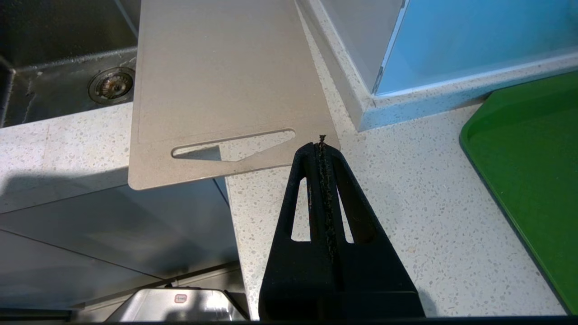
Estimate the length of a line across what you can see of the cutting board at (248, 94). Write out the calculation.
True size ≈ 25.5 cm
Edges: (134, 94), (323, 94)
Size in the image = 323 - 134 = 189 px
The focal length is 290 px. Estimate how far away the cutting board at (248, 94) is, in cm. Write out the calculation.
Depth = focal length · true size / size in the image = 290 · 25.5 / 189 = 39.1 cm
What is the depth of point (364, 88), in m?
0.33
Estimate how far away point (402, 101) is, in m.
0.34
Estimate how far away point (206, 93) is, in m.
0.39
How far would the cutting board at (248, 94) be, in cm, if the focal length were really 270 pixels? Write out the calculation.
Depth = focal length · true size / size in the image = 270 · 25.5 / 189 = 36.4 cm
